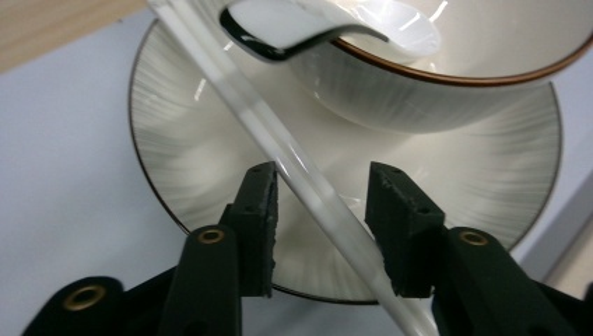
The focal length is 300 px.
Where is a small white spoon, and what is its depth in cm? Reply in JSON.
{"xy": [277, 27], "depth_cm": 5.9}
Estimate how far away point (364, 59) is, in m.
0.077
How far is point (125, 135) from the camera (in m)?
0.149
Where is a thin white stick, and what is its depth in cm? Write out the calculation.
Position in the image: (305, 179)
Edges: (282, 175), (307, 155)
Size in pixels = sqrt((307 - 282)**2 + (175 - 155)**2) = 32 px
Real size ~ 1.1 cm
Depth = focal length * real size / size in pixels = 300 * 1.1 / 32 = 10.3 cm
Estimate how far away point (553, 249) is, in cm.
13.8
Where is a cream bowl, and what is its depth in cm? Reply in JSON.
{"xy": [513, 39], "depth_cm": 12.0}
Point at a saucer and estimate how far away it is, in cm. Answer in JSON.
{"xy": [483, 165], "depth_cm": 13.5}
